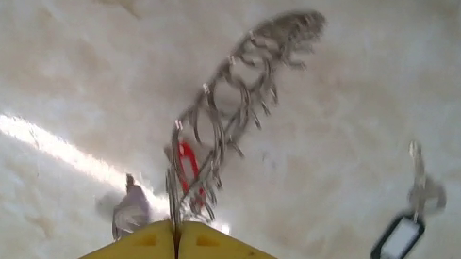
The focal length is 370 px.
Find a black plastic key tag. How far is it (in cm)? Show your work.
Pixel: (404, 231)
Edge pixels: (384, 232), (409, 250)
Span in pixels = √((409 - 384)² + (250 - 232)²) = 31 px
Actual span ≈ 2.3 cm
Distance = focal length · actual span / span in pixels = 370 · 2.3 / 31 = 27.5 cm
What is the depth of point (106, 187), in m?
0.28
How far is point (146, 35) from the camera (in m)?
0.26
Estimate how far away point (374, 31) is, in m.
0.25
